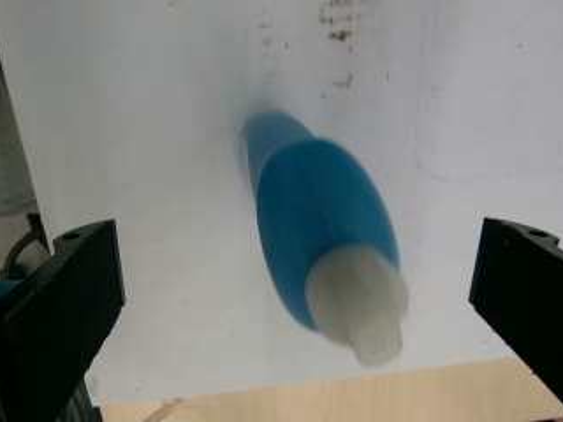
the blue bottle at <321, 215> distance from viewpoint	14.2 centimetres
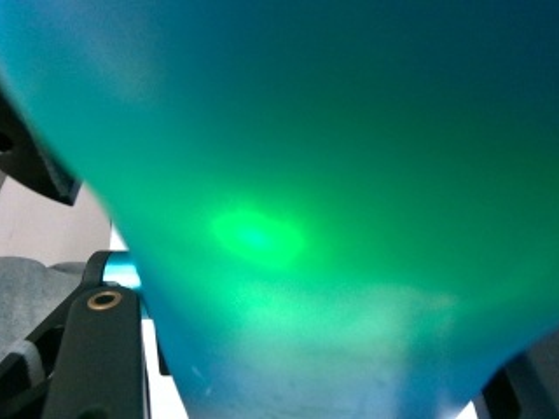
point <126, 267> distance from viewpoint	8.6 centimetres
